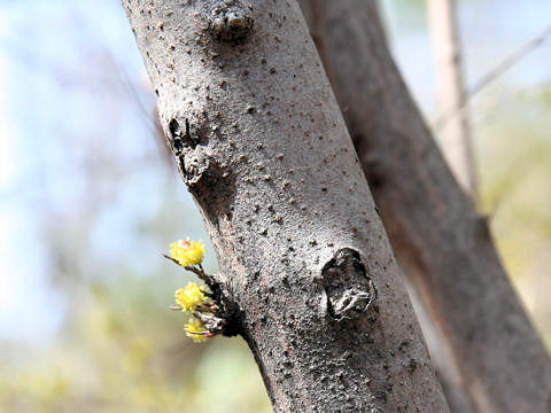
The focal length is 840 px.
| true length of the knot on trunk at <347, 286> (inches) | 1 |
| viewer distance to the yellow flower cluster at <193, 290> (inches) | 12 |
